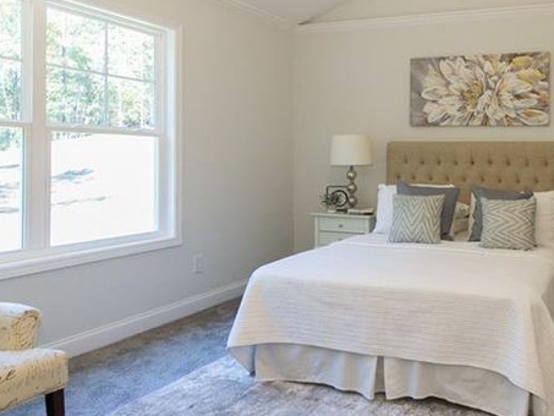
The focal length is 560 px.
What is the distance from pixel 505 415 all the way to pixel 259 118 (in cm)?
347

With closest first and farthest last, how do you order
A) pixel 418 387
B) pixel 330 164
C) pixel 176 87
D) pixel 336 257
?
pixel 418 387 < pixel 336 257 < pixel 176 87 < pixel 330 164

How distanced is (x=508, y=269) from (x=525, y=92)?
7.28 ft

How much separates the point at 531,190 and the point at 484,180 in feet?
1.29

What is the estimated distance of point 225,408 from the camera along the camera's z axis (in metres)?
2.88

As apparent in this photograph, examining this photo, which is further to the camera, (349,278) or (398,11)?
(398,11)

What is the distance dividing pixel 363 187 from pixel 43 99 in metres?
2.89

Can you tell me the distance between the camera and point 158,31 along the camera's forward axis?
4290mm

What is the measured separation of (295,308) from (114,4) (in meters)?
2.37

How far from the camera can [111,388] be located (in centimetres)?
321

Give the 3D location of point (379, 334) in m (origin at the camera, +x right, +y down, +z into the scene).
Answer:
(0.52, 0.63, 2.78)

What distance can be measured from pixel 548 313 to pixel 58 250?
2883mm

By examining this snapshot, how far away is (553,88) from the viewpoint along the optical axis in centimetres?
438

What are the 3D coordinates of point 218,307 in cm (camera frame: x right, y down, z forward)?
(-45, 81, 479)

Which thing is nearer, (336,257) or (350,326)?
(350,326)

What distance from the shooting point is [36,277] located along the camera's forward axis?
3534 mm

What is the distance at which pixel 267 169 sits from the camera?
538cm

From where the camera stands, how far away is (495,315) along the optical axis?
2501 mm

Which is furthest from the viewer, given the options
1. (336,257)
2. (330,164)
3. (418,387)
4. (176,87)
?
(330,164)

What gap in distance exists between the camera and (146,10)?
13.3 feet

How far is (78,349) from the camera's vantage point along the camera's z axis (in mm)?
3776

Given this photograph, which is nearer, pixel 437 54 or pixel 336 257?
pixel 336 257

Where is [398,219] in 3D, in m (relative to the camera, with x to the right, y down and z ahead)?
(0.88, 0.08, 3.98)
